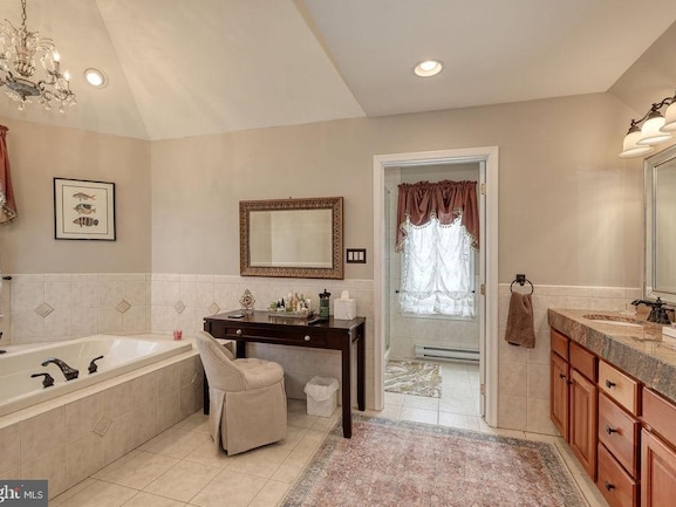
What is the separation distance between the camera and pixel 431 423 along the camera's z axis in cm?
259

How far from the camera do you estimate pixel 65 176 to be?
3.06 meters

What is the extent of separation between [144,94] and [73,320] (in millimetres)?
2199

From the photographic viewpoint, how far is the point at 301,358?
2.95m

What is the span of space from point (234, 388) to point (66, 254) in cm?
225

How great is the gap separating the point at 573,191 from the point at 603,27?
3.42 ft

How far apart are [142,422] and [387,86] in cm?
285

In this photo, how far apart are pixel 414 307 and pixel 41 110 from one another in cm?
420

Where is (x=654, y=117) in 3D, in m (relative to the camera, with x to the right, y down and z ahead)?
(1.71, -0.73, 1.77)

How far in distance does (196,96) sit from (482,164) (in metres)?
2.52

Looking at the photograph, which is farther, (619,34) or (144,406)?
(144,406)

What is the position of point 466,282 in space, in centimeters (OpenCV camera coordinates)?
(155, 35, 394)

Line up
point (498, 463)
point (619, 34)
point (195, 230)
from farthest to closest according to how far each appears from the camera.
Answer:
point (195, 230)
point (498, 463)
point (619, 34)

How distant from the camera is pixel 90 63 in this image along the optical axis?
2754mm

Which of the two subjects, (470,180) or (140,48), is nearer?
(140,48)

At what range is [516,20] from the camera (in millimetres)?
1622

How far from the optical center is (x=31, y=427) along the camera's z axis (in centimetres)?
170

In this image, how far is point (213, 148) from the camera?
3220 millimetres

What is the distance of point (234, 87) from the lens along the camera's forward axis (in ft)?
9.07

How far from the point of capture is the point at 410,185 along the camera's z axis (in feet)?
13.1

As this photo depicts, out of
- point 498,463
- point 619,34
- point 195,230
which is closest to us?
point 619,34

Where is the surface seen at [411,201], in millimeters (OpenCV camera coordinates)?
(895, -624, 3992)

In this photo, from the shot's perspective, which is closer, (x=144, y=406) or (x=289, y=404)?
(x=144, y=406)
